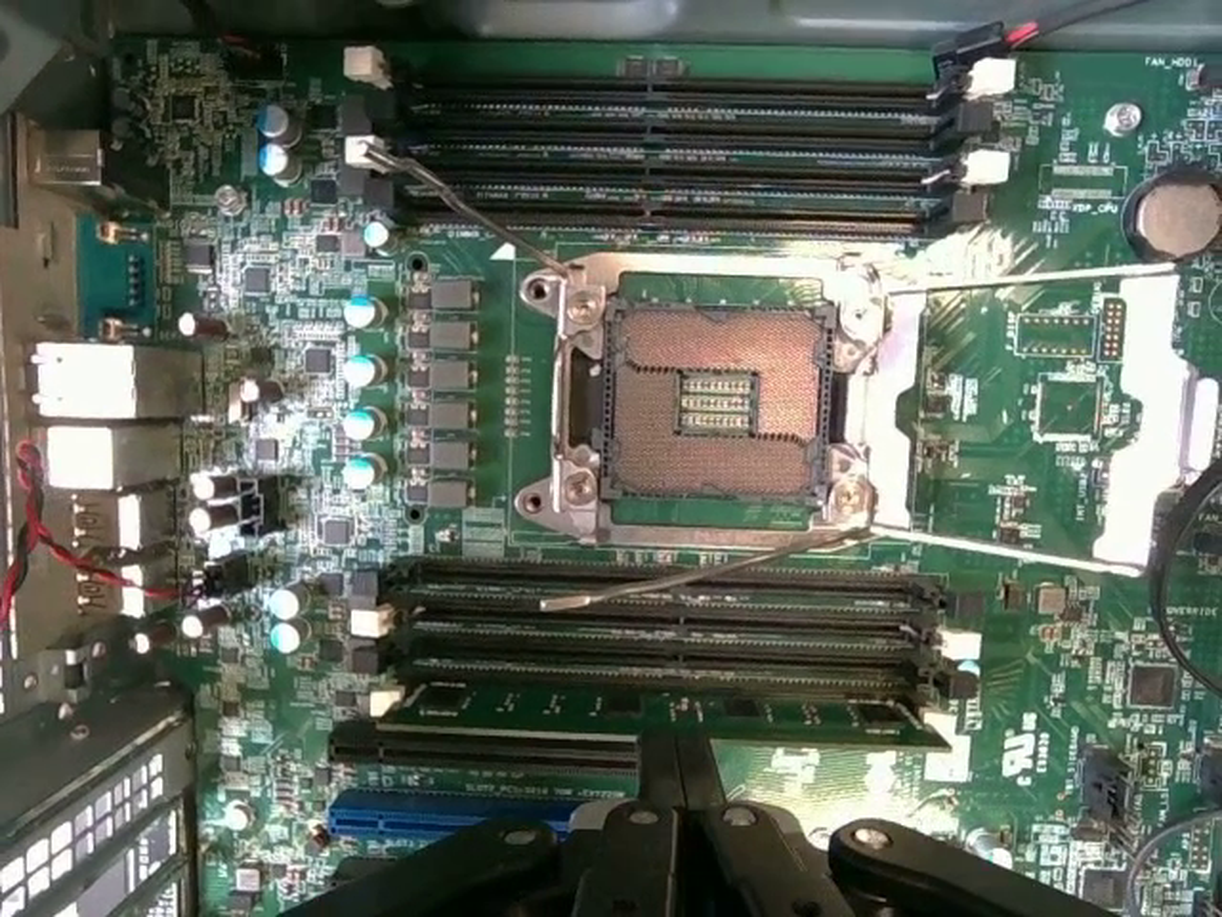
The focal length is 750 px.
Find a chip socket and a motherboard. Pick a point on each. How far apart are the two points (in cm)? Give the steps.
Chip socket: at (718, 392), depth ≈ 19.7 cm
Motherboard: at (867, 316), depth ≈ 19.0 cm
Difference across the image ≈ 4.1 cm
Depth difference = 19.7 - 19.0 = 0.7 cm
Distance = √(difference across the image² + depth difference²) = √(4.1² + 0.7²) = 4.2 cm
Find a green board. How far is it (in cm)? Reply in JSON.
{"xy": [1020, 392], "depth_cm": 19.6}
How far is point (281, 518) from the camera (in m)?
0.205
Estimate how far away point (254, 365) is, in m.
0.202
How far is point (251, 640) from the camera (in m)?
0.209
